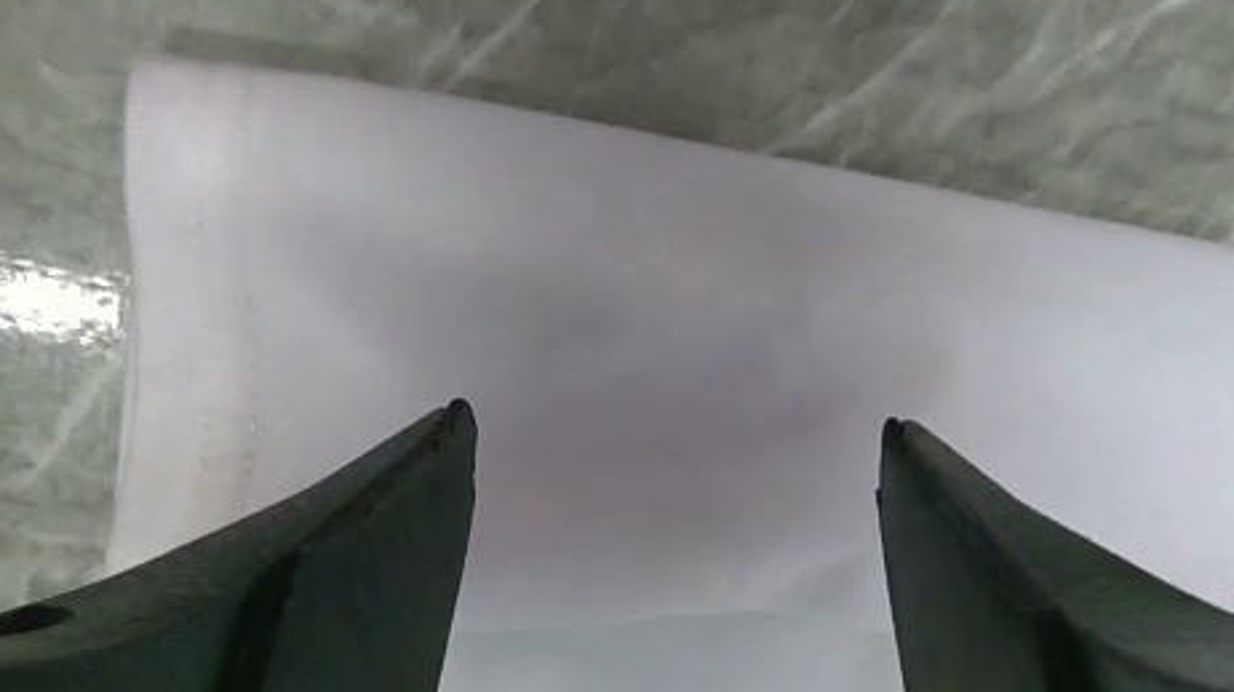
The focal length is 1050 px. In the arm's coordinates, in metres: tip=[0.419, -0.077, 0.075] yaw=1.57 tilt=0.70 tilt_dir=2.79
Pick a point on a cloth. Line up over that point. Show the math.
Cloth: pixel (669, 308)
Spot straight below the gripper: (608, 341)
Gap right in the picture ~ 0.012 m
Gap up in the picture ~ 0.006 m
Picture right, in the arm's axes = (cos(yaw), sin(yaw)) = (cos(1.57), sin(1.57)) = (0.001, 1.000)
Picture up, in the arm's axes = (-sin(yaw), cos(yaw)) = (-1.000, 0.001)
Move = gap right * picture right + gap up * picture up = 0.012 * (0.001, 1.000) + 0.006 * (-1.000, 0.001) = (-0.006, 0.012) m
Target = tip + move = (0.419, -0.077) + (-0.006, 0.012) = (0.413, -0.065) m
Distance to move = sqrt((-0.006)**2 + 0.012**2) = 0.013 m
Lined up before the move (within 0.02 m)? 0.013 < 0.02, so yes
